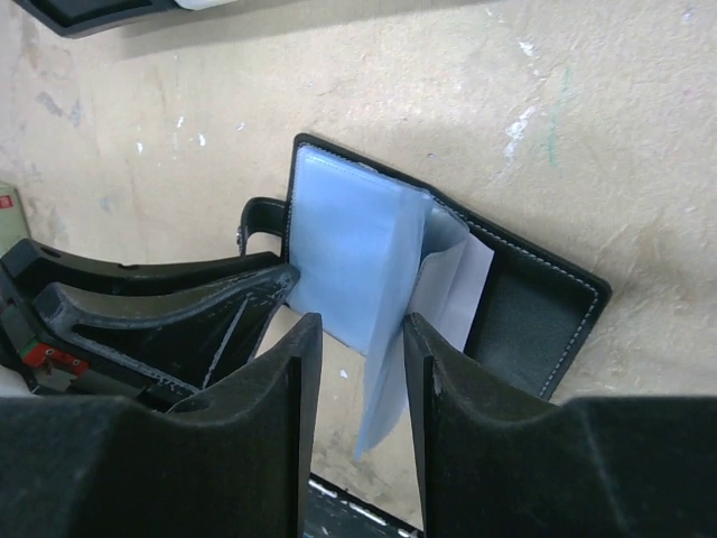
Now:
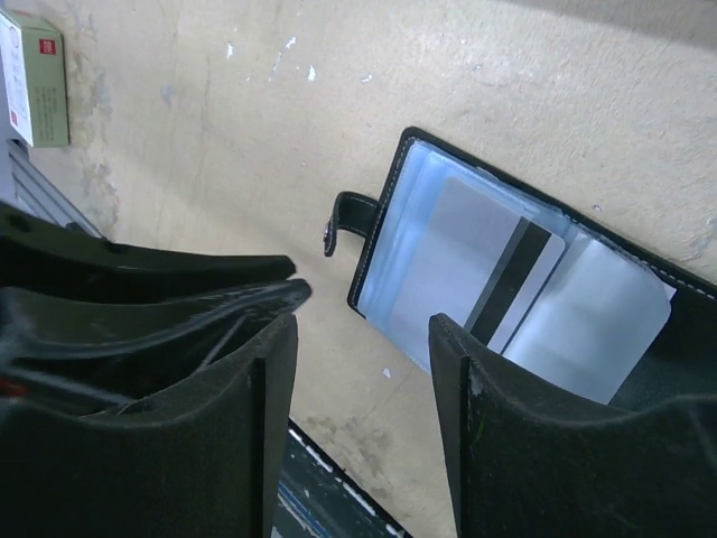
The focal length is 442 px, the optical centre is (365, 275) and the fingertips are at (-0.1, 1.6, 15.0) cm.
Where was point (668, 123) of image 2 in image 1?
[447, 70]
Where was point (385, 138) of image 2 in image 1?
[269, 167]
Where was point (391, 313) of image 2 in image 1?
[327, 306]
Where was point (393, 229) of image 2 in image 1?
[303, 222]
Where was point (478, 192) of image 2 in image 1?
[350, 175]
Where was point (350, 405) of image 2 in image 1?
[327, 420]
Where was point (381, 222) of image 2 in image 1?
[290, 219]
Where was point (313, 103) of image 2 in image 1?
[210, 163]
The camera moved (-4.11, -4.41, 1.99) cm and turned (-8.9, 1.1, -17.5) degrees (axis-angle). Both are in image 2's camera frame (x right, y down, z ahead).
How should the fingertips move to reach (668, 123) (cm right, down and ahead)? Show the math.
In image 1: (447, 70)
Lens distortion: small
Corrected for the turn = (447, 70) rotated by (8.9, -1.1, 17.5) degrees = (518, 19)
Shift in x = 518 - 668 = -150 px
Pixels from centre = 518 - 365 = 153 px
Depth = (focal length * move right - pixels from centre * move ahead) / shift = (442 * (-4.11) - 153 * 1.99) / (-150) = (-1816.62 - 304.47) / (-150) = -2121.09 / (-150) = 14.1 cm
Right of the camera = (x - centre x) * depth / focal length = (668 - 365) * 14.1 / 442 = 9.7 cm
Down from the camera = (y - centre y) * depth / focal length = (123 - 275) * 14.1 / 442 = -4.8 cm
From the fingertips = (right, down, depth) - fingertips = (9.7, -4.8, 14.1) - (-0.1, 1.6, 15.0) = (9.8, -6.4, -0.9) cm
Between the fingers? no
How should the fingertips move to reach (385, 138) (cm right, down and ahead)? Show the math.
In image 1: (269, 167)
Lens distortion: small
Corrected for the turn = (269, 167) rotated by (8.9, -1.1, 17.5) degrees = (305, 64)
Shift in x = 305 - 385 = -80 px
Pixels from centre = 305 - 365 = -60 px
Depth = (focal length * move right - pixels from centre * move ahead) / shift = (442 * (-4.11) - (-60) * 1.99) / (-80) = (-1816.62 - (-119.4)) / (-80) = -1697.22 / (-80) = 21.2 cm
Right of the camera = (x - centre x) * depth / focal length = (385 - 365) * 21.2 / 442 = 1.0 cm
Down from the camera = (y - centre y) * depth / focal length = (138 - 275) * 21.2 / 442 = -6.6 cm
From the fingertips = (right, down, depth) - fingertips = (1.0, -6.6, 21.2) - (-0.1, 1.6, 15.0) = (1.1, -8.2, 6.2) cm
Between the fingers? no
